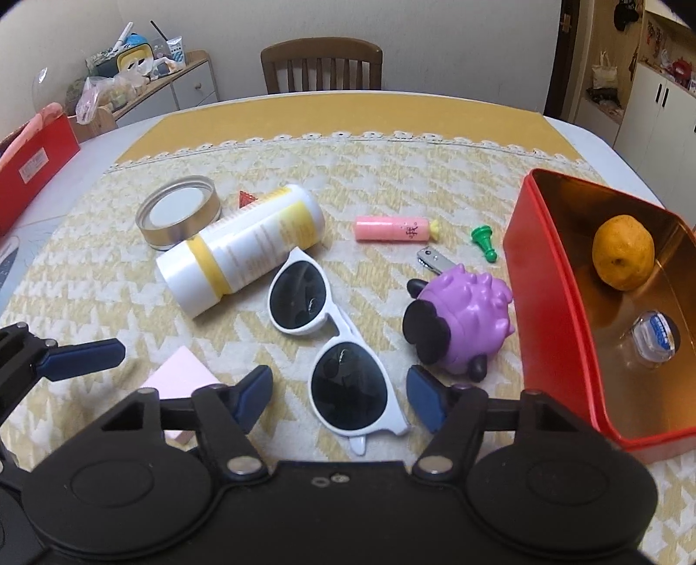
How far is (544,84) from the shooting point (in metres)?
0.85

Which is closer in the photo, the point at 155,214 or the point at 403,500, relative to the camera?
the point at 403,500

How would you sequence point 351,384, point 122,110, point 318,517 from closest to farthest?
point 318,517
point 351,384
point 122,110

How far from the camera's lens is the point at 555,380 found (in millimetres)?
121

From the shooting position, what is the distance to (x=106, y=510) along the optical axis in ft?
0.11

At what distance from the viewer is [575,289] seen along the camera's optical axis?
0.12m

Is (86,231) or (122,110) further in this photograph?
(122,110)

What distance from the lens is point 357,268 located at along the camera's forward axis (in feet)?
0.70

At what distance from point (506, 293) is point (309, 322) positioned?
10.3cm

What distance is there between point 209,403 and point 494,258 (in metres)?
0.20

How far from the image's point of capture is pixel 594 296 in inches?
7.39

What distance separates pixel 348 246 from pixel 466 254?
0.09 metres

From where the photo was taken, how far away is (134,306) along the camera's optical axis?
206 mm

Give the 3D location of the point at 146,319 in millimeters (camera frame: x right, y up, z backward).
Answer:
(-137, -16, -198)

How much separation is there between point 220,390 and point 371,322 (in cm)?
11.2

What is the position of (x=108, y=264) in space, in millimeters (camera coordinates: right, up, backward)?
(-211, 30, -238)

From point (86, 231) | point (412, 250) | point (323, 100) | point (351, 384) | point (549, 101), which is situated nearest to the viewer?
point (351, 384)

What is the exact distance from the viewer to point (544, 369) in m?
0.13

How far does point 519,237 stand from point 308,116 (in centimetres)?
32.4

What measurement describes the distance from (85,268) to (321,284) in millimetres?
243

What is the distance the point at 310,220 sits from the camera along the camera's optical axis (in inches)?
7.81

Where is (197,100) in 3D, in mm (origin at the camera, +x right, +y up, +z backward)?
(-486, 662, -865)

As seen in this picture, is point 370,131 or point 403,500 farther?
point 370,131
